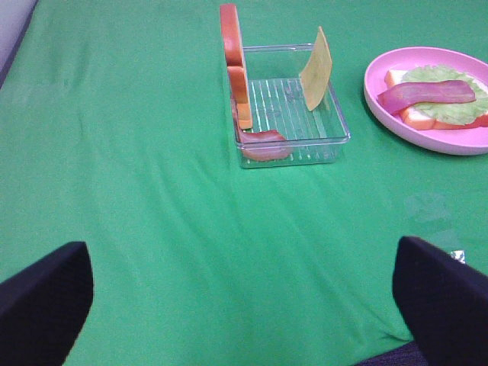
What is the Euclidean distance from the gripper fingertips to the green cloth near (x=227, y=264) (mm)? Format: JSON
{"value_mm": 269}

